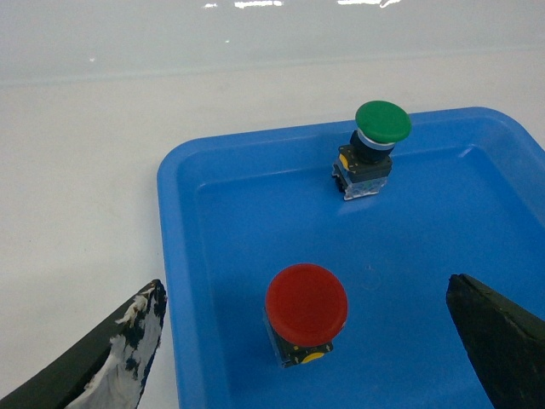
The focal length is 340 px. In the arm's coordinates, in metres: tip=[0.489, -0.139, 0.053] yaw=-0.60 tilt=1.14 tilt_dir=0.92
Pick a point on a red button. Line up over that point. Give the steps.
Red button: at (306, 303)
Going straight down, the gripper lands at: (289, 342)
Offset right in the image ~ 0.008 m
Offset up in the image ~ 0.016 m
Image right, in the arm's axes = (cos(yaw), sin(yaw)) = (cos(-0.60), sin(-0.60)) = (0.825, -0.565)
Image up, in the arm's axes = (-sin(yaw), cos(yaw)) = (0.565, 0.825)
Move = offset right * image right + offset up * image up = 0.008 * (0.825, -0.565) + 0.016 * (0.565, 0.825) = (0.016, 0.009) m
Target = tip + move = (0.489, -0.139) + (0.016, 0.009) = (0.505, -0.130) m
Length of the move = sqrt(0.016**2 + 0.009**2) = 0.018 m
Lined up before the move (within 0.02 m)? 0.018 < 0.02, so yes
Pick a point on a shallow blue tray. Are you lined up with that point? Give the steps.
Shallow blue tray: at (213, 256)
Going straight down, the gripper lands at: (289, 342)
Offset right in the image ~ -0.045 m
Offset up in the image ~ 0.078 m
Image right, in the arm's axes = (cos(yaw), sin(yaw)) = (cos(-0.60), sin(-0.60)) = (0.825, -0.565)
Image up, in the arm's axes = (-sin(yaw), cos(yaw)) = (0.565, 0.825)
Move = offset right * image right + offset up * image up = -0.045 * (0.825, -0.565) + 0.078 * (0.565, 0.825) = (0.007, 0.090) m
Target = tip + move = (0.489, -0.139) + (0.007, 0.090) = (0.496, -0.049) m
Length of the move = sqrt(0.007**2 + 0.090**2) = 0.090 m
Lined up (within 0.02 m)? 0.090 >= 0.02, so no
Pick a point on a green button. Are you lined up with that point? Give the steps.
Green button: at (381, 123)
Going straight down, the gripper lands at: (289, 342)
Offset right in the image ~ 0.065 m
Offset up in the image ~ 0.140 m
Image right, in the arm's axes = (cos(yaw), sin(yaw)) = (cos(-0.60), sin(-0.60)) = (0.825, -0.565)
Image up, in the arm's axes = (-sin(yaw), cos(yaw)) = (0.565, 0.825)
Move = offset right * image right + offset up * image up = 0.065 * (0.825, -0.565) + 0.140 * (0.565, 0.825) = (0.133, 0.079) m
Target = tip + move = (0.489, -0.139) + (0.133, 0.079) = (0.622, -0.060) m
Length of the move = sqrt(0.133**2 + 0.079**2) = 0.155 m
Lined up (within 0.02 m)? 0.155 >= 0.02, so no
